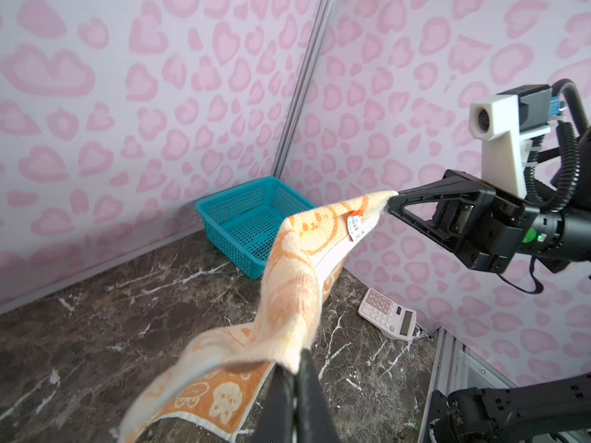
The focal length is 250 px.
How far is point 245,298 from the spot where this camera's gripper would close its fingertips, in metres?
0.55

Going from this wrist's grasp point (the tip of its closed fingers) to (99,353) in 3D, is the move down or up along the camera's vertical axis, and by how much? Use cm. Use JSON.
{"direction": "down", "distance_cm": 16.9}

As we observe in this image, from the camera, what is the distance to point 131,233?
1.974 ft

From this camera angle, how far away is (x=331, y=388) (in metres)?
0.53

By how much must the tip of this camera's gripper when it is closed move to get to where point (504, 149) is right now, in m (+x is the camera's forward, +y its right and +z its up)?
(0.128, 0.187, 0.110)

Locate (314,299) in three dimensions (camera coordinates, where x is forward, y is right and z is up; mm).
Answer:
(111, 8, -33)

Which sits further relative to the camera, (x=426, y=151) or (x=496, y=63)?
(x=426, y=151)

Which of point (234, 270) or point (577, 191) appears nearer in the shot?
point (577, 191)

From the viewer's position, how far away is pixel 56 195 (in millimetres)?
436

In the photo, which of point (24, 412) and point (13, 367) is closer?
point (24, 412)

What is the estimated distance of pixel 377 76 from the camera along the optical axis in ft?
2.23

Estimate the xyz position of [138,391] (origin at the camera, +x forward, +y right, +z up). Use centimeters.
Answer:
(41.7, -26.5, -27.0)

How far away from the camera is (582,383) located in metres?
0.39

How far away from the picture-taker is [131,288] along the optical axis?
1.769ft

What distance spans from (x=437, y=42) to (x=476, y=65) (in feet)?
0.33

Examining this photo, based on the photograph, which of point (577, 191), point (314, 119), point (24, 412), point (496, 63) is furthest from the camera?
point (314, 119)

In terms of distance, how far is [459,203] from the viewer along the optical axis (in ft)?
0.79

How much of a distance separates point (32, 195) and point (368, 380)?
735 mm

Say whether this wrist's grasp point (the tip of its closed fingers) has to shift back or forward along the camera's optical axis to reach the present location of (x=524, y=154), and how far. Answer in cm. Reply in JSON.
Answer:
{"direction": "forward", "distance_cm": 13.5}

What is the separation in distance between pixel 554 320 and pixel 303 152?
2.641 feet

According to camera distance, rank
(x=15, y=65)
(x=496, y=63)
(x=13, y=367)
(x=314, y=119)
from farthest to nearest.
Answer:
1. (x=314, y=119)
2. (x=496, y=63)
3. (x=13, y=367)
4. (x=15, y=65)

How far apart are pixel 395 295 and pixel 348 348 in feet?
1.03

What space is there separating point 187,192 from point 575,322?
39.68 inches

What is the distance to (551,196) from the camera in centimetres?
23.2

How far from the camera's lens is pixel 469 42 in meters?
0.56

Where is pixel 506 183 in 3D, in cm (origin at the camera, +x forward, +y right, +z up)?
(23.1, 19.5, 3.3)

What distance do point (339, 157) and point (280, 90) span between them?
0.26 m
